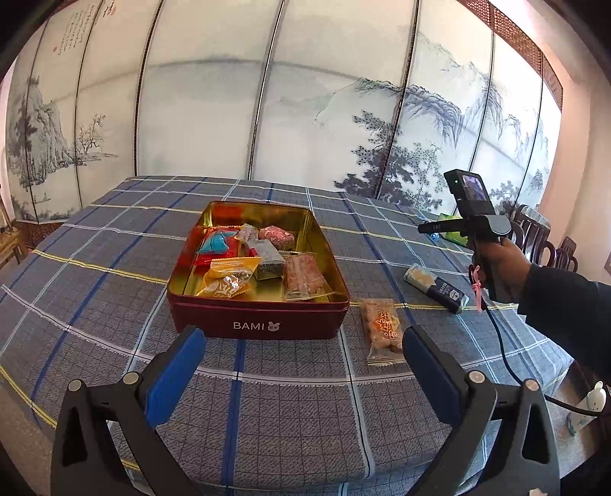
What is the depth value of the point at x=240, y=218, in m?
0.392 m.
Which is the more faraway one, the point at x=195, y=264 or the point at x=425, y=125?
The point at x=425, y=125.
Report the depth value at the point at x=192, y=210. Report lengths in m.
0.441 m.
